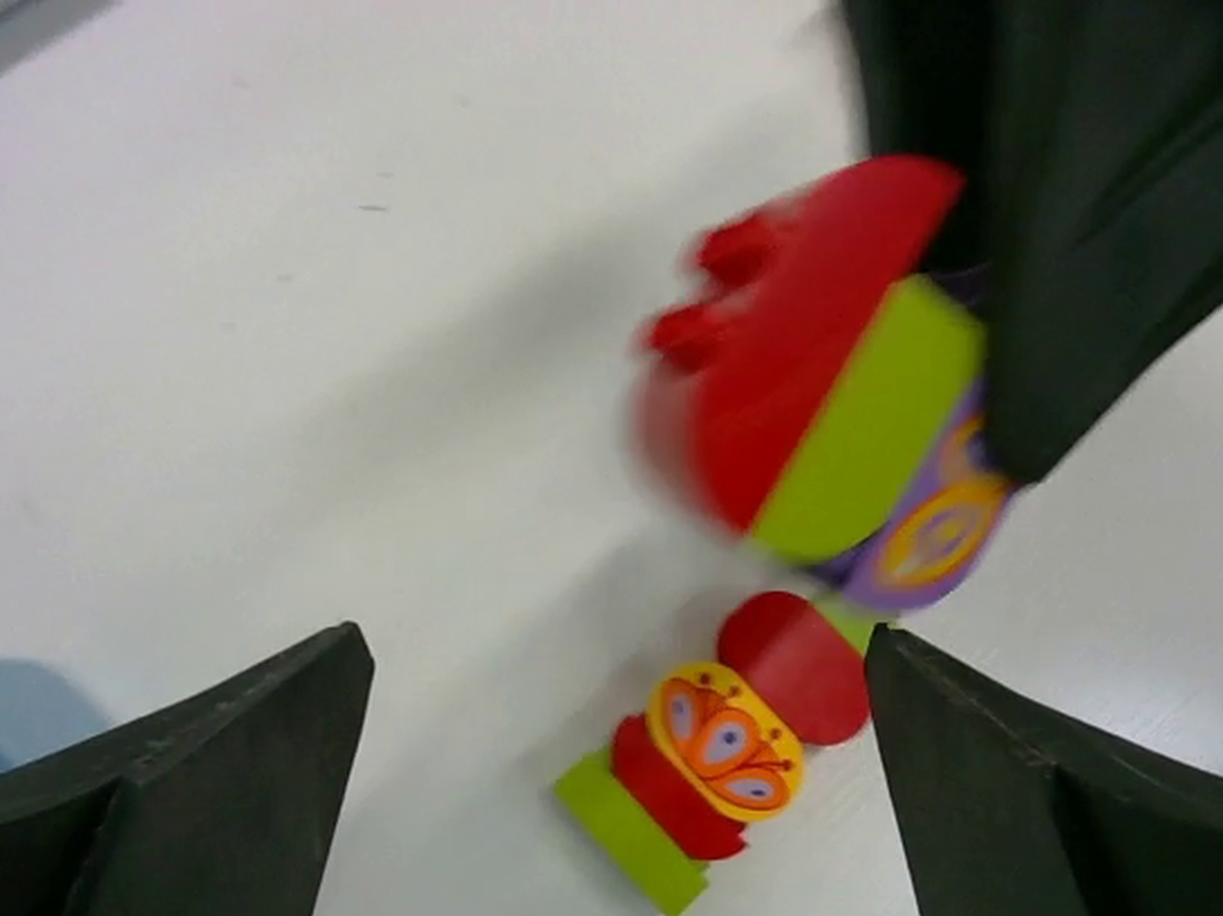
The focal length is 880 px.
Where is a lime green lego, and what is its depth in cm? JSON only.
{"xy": [596, 800], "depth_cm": 30.9}
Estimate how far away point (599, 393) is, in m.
0.369
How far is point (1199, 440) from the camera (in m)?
0.377
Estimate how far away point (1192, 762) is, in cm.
35.0
